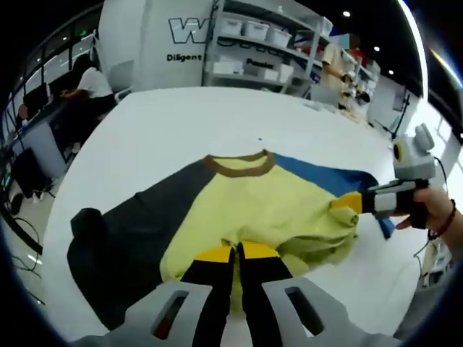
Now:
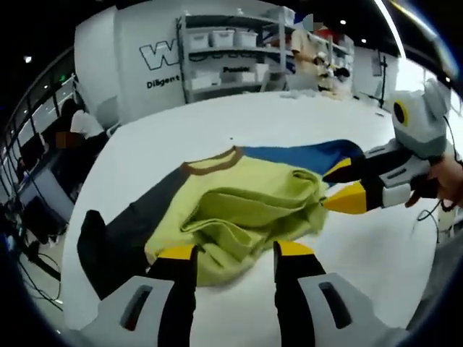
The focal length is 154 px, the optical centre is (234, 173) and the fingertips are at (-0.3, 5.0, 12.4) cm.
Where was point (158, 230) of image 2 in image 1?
[177, 238]
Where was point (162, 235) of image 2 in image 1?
[181, 246]
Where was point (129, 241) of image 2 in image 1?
[136, 246]
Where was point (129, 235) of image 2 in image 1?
[136, 236]
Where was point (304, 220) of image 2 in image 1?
[331, 253]
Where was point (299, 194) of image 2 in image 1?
[336, 228]
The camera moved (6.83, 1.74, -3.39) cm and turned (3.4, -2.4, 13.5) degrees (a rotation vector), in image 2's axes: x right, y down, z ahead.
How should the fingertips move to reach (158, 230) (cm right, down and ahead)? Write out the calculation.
In image 1: (177, 238)
Lens distortion: too large to triangulate
Estimated depth ≈ 18.6 cm
Right of the camera ≈ -10.6 cm
Down from the camera ≈ 8.0 cm
From the fingertips = (right, down, depth) - fingertips = (-10.6, 8.0, 18.6) - (-0.3, 5.0, 12.4) = (-10.3, 3.0, 6.2) cm
Would the fingertips close on that exact spot? no
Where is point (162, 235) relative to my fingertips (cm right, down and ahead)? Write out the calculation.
In image 1: (181, 246)
Lens distortion: too large to triangulate
Estimated depth ≈ 17.7 cm
Right of the camera ≈ -9.6 cm
Down from the camera ≈ 8.3 cm
From the fingertips = (right, down, depth) - fingertips = (-9.6, 8.3, 17.7) - (-0.3, 5.0, 12.4) = (-9.3, 3.3, 5.3) cm
Would the fingertips close on that exact spot? no
